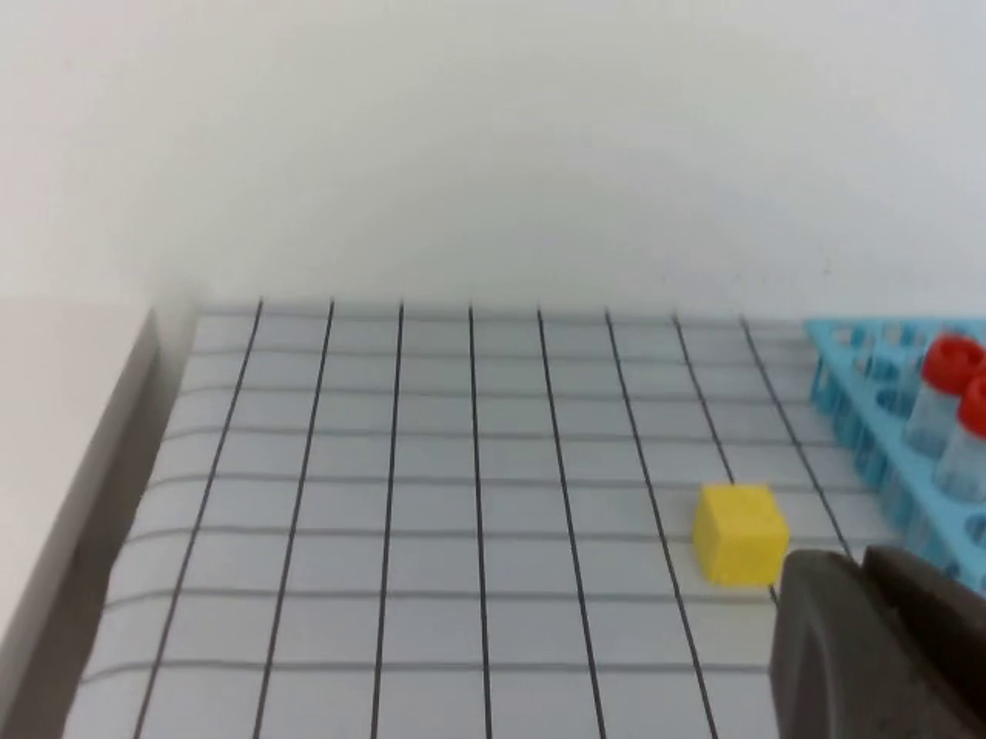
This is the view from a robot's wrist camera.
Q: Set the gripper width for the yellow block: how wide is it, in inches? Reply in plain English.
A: For the yellow block, the width is 2.1 in.
